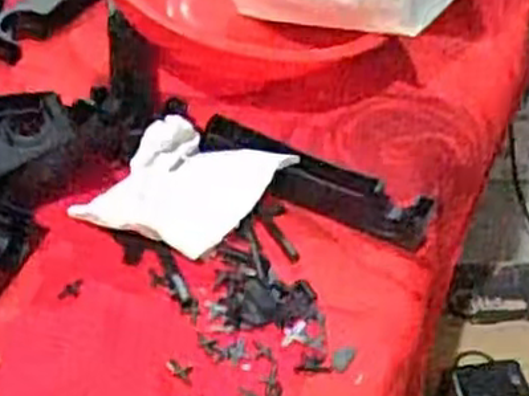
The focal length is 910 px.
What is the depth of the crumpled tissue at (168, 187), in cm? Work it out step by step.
Edge pixels: (68, 213), (297, 158)
True size: about 15.1 cm
Size in the image = sqrt((297 - 68)^2 + (213 - 158)^2) = 236 px
Distance from the camera = focal length * true size / size in the image = 910 * 15.1 / 236 = 58.2 cm
